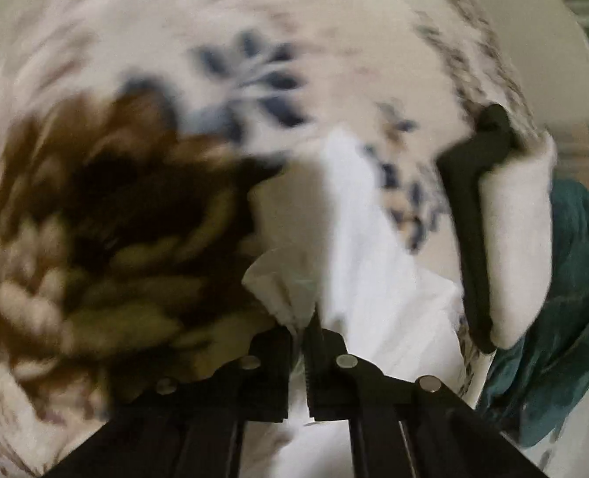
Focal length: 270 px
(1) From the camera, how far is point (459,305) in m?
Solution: ~0.262 m
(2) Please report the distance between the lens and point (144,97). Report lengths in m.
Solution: ~0.078 m
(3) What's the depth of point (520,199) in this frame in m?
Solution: ~0.200 m
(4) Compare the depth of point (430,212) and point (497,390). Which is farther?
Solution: point (497,390)
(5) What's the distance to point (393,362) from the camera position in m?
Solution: ~0.192 m
